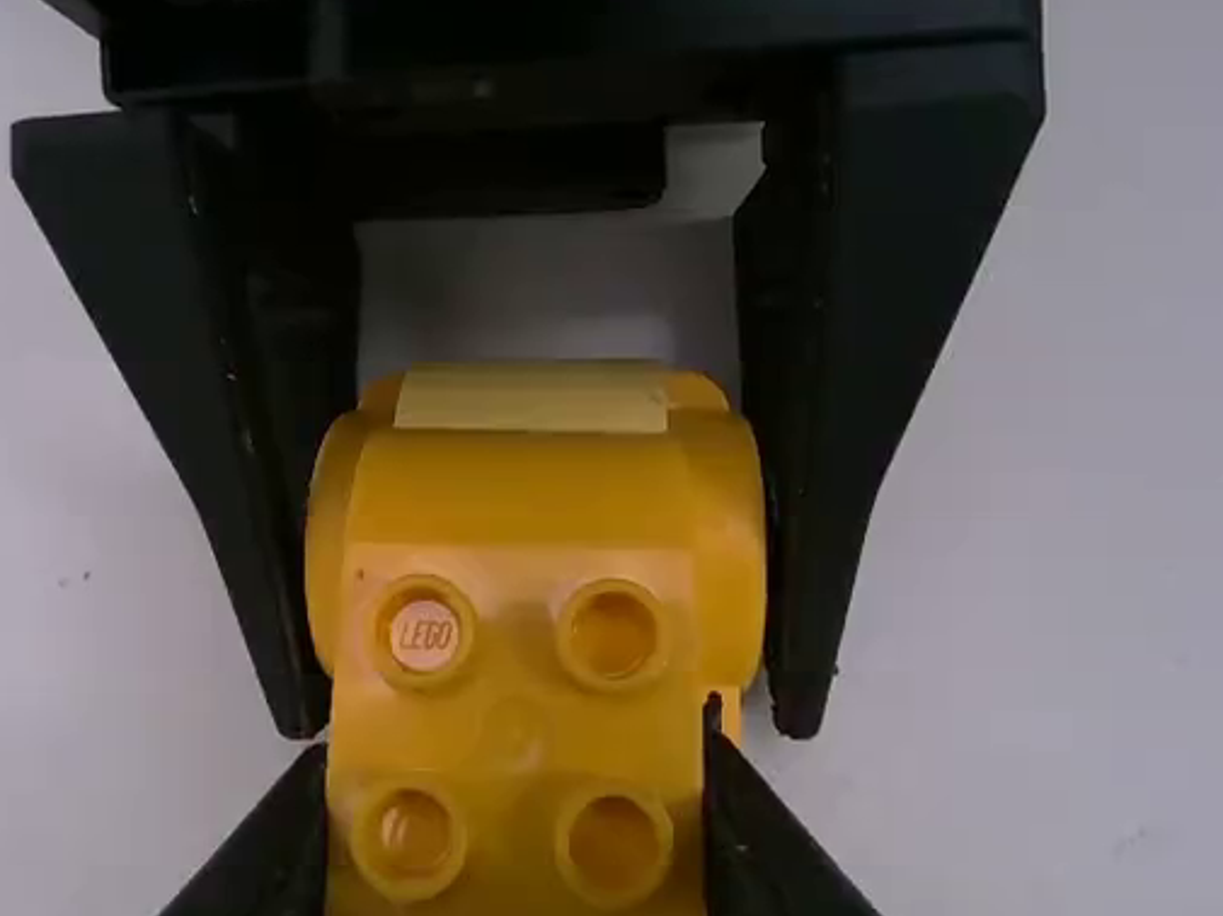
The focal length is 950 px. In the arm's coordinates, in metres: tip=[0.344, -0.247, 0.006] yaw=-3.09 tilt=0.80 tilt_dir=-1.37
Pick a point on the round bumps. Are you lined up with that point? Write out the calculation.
Round bumps: pixel (616, 636)
Spot straight below the gripper: (514, 791)
Error right in the picture ≈ 0.011 m
Error up in the picture ≈ 0.014 m
Picture right, in the arm's axes = (cos(yaw), sin(yaw)) = (cos(-3.09), sin(-3.09)) = (-0.999, -0.052)
Picture up, in the arm's axes = (-sin(yaw), cos(yaw)) = (0.052, -0.999)
Move = error right × picture right + error up × picture up = 0.011 × (-0.999, -0.052) + 0.014 × (0.052, -0.999) = (-0.010, -0.015) m
New position = tip + move = (0.344, -0.247) + (-0.010, -0.015) = (0.334, -0.262) m
Length of the move = √((-0.010)² + (-0.015)²) = 0.018 m
Lined up (within 0.02 m)? 0.018 < 0.02, so yes
